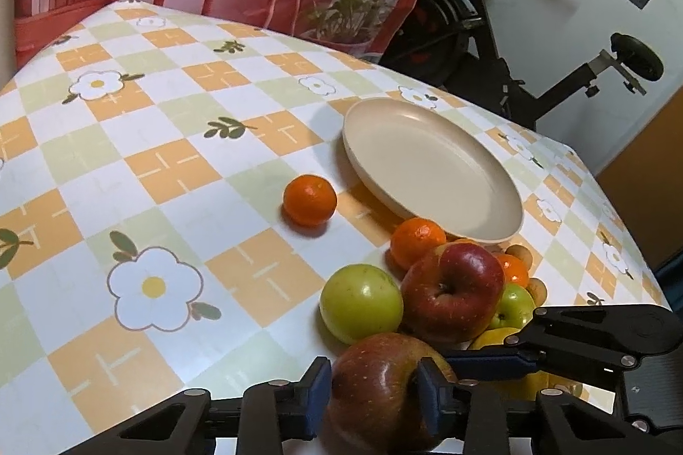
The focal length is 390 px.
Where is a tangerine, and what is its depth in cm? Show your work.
Location: (309, 197)
Endpoints: (291, 219), (328, 181)
Size in pixels = √((328 − 291)² + (219 − 181)²) = 53 px
True size ≈ 3.6 cm
Depth = focal length × true size / size in pixels = 390 × 3.6 / 53 = 26.5 cm
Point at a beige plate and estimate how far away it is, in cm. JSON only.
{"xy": [412, 157], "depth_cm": 36.6}
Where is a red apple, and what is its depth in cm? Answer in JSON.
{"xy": [375, 402], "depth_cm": 15.3}
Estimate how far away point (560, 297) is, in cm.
35.4
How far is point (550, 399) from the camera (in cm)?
9.5
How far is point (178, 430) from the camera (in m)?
0.074
